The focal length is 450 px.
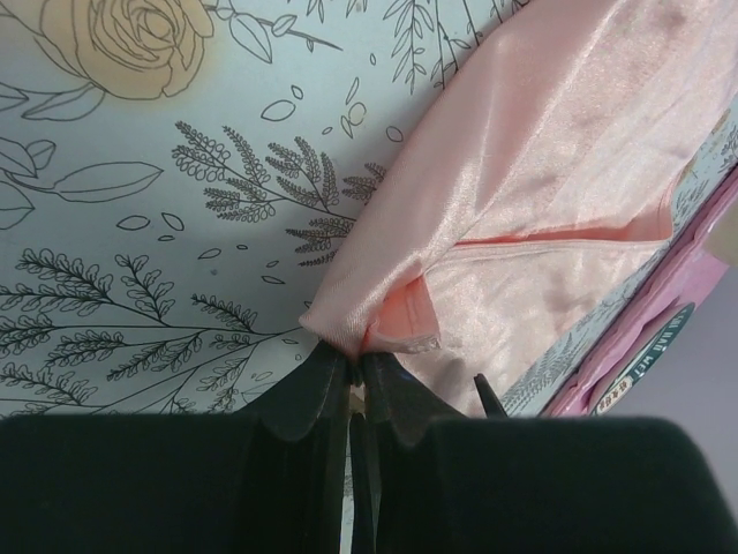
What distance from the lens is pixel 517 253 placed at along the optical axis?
21.1cm

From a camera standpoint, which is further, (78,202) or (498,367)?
(498,367)

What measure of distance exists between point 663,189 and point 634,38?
5.76 inches

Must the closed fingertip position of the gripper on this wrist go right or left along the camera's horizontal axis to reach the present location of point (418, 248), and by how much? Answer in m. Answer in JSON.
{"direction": "right", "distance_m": 0.018}

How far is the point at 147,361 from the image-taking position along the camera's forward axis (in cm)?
12.6

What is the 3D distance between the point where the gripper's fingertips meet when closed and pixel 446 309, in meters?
0.069

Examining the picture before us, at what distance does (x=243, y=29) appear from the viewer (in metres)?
0.092

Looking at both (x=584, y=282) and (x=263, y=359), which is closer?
(x=263, y=359)

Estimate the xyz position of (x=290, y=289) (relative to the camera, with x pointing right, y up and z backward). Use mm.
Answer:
(-22, -2, -143)

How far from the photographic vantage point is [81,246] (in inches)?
3.81

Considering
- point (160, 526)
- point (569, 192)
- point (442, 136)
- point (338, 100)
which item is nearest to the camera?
point (160, 526)

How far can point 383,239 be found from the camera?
0.129m

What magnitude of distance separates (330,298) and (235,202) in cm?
3.5

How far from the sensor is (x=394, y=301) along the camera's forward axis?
0.426 feet

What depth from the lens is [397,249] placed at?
12.9 centimetres

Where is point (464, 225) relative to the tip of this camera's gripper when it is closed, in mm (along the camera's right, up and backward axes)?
(36, 37, -3)

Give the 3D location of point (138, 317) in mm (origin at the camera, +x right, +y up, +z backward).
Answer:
(-57, -9, -116)

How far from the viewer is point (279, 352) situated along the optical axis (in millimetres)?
159

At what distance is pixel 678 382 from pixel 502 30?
0.787m

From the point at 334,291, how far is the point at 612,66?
147mm

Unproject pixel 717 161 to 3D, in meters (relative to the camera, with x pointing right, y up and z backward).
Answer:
(0.282, 0.095, -0.352)

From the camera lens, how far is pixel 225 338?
13.9 centimetres

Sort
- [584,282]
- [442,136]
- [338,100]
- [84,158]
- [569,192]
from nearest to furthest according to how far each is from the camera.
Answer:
[84,158] < [338,100] < [442,136] < [569,192] < [584,282]

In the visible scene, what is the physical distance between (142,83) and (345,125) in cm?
5.1

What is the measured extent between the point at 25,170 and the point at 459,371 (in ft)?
0.714

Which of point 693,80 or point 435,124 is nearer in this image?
point 435,124

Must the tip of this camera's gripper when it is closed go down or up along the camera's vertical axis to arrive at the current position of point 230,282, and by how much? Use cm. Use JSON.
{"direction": "up", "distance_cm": 1.8}
